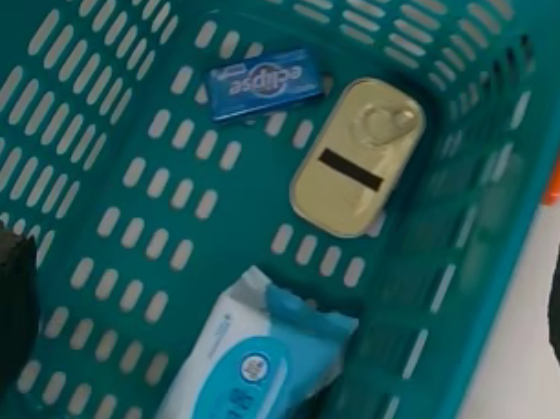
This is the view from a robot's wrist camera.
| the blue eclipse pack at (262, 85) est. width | 4 cm |
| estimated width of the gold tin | 6 cm |
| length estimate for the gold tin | 10 cm |
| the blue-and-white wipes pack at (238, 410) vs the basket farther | The blue-and-white wipes pack |
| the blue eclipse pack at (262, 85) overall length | 8 cm |
